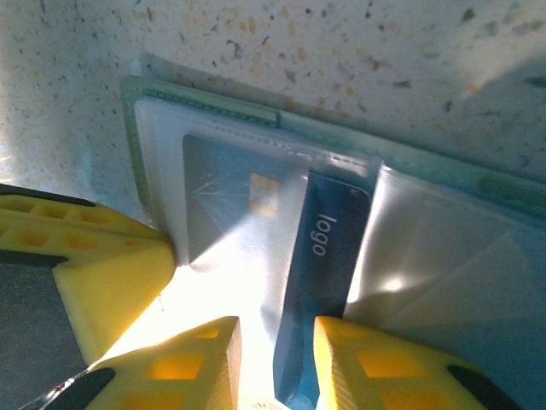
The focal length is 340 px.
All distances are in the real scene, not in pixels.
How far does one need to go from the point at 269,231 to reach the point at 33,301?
0.210 feet

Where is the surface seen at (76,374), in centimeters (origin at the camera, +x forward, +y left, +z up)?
(9.8, 5.9, -4.9)

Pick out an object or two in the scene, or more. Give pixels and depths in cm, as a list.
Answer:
- grey card (230, 196): 9.5 cm
- dark blue credit card (328, 248): 8.0 cm

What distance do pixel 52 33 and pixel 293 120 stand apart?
124 millimetres

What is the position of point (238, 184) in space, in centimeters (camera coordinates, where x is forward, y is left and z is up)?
(9.1, 1.0, 0.6)

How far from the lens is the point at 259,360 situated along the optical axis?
121 millimetres

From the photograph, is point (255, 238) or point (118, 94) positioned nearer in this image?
point (255, 238)

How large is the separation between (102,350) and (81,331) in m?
0.010

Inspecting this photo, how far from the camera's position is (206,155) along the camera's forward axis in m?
0.094

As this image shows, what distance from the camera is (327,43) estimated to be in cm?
6.9

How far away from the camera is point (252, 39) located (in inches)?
3.14

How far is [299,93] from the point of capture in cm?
7.7

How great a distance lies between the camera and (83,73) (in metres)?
0.134

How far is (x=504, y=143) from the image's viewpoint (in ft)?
0.185

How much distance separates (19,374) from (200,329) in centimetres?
5.6

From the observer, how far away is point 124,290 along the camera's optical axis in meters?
0.102

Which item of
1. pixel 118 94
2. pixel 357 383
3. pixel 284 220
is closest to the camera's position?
pixel 357 383

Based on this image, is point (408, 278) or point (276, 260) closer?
point (408, 278)
